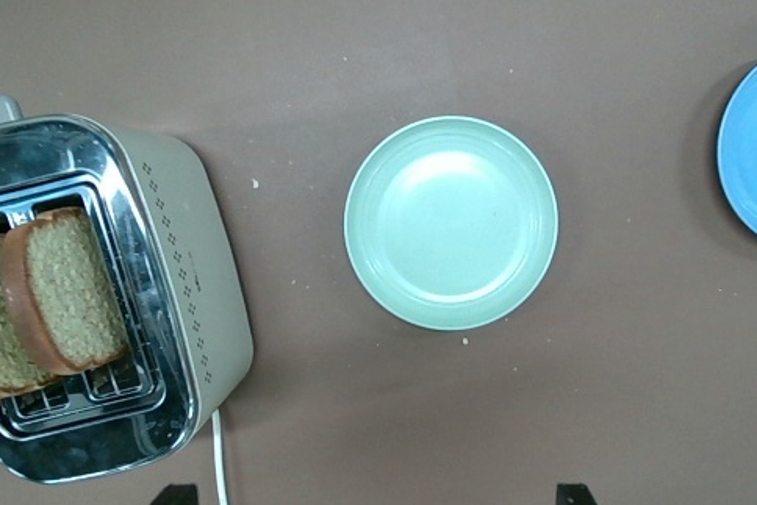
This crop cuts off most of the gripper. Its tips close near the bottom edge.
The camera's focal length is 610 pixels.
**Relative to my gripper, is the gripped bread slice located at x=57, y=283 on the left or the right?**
Left

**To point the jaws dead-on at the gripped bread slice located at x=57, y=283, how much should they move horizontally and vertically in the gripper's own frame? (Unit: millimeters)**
217 millimeters to the left / 33 millimeters up

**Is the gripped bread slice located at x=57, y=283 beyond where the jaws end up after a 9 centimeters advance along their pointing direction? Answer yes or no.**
Yes

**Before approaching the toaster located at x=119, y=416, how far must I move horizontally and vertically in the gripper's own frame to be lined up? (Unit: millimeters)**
198 millimeters to the left / 64 millimeters down

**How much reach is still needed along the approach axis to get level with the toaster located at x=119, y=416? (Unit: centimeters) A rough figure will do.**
25 centimeters

